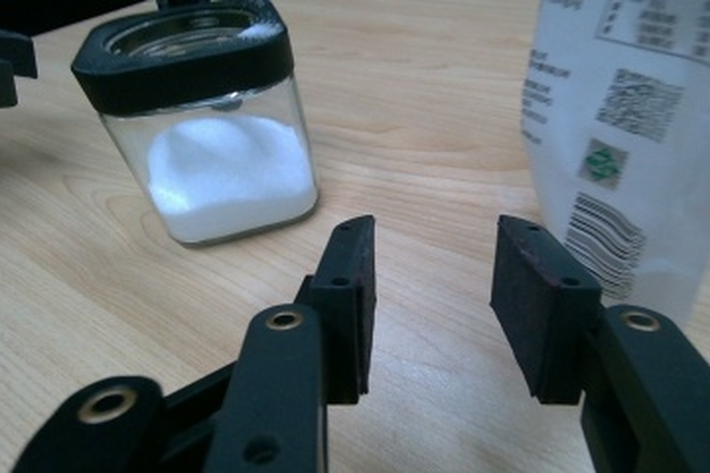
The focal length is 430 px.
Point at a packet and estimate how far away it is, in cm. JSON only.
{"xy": [647, 77], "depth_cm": 10.9}
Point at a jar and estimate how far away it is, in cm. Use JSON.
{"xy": [184, 69], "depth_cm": 14.0}
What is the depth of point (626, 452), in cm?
6.2
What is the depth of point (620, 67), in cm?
11.5
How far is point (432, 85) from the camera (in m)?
0.300
